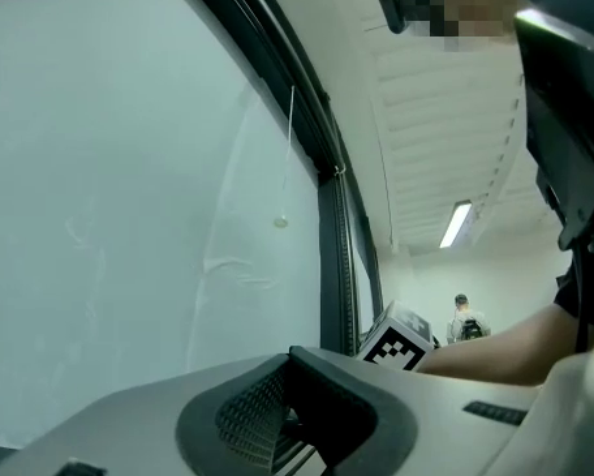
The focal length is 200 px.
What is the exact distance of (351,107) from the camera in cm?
140.3

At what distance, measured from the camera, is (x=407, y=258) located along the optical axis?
296.9 cm

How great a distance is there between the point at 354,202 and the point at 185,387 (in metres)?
2.197

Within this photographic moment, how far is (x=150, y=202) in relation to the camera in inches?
6.27

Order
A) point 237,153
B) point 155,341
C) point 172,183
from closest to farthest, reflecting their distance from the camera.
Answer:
point 155,341 → point 172,183 → point 237,153

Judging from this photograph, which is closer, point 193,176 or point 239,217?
point 193,176

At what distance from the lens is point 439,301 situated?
98.89 inches

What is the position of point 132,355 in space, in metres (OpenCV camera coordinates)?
(-0.131, 0.091, 0.110)

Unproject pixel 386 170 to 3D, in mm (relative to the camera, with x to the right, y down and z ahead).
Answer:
(909, -702, 1897)

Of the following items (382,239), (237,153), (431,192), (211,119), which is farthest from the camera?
(382,239)

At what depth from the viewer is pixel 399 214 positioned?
2.490 metres

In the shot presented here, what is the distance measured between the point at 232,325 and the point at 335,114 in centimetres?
169.6

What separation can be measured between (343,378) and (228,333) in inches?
7.16

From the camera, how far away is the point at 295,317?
36.9 cm

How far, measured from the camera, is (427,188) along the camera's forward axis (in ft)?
6.901

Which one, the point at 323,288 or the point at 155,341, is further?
the point at 323,288

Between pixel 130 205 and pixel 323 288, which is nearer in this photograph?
pixel 130 205

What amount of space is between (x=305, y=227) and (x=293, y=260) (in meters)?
0.130

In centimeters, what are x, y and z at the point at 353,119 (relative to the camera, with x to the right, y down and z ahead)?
(46.6, -97.7, 148.2)

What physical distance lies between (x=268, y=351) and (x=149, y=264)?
0.217 meters

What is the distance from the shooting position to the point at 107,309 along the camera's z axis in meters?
0.105

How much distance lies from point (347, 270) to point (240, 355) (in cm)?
37.9

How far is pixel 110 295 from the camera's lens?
0.109 metres
